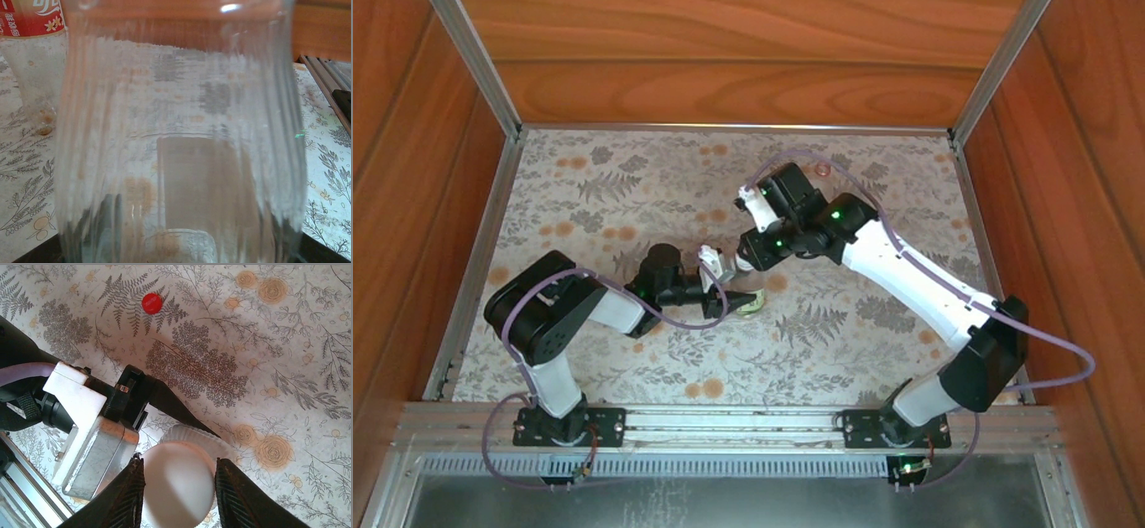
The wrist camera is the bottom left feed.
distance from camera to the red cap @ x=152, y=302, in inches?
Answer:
roughly 12.6in
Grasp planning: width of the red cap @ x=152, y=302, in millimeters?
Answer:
roughly 33mm
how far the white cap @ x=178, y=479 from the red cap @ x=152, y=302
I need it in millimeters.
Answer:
roughly 287mm
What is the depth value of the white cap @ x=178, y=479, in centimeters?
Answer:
roughly 10.1cm
